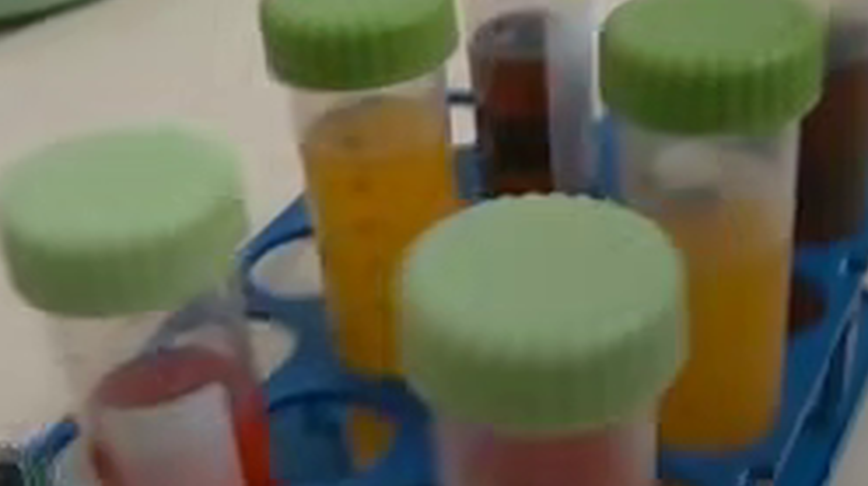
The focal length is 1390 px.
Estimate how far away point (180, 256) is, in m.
0.187
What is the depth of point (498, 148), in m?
0.309
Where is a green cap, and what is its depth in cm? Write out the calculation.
Pixel: (540, 305)
Edges: (404, 314), (684, 314)
Size in pixels = 684 - 404 = 280 px
True size ≈ 3.2 cm
Distance = focal length × true size / size in pixels = 1390 × 3.2 / 280 = 15.9 cm
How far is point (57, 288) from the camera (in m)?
0.184
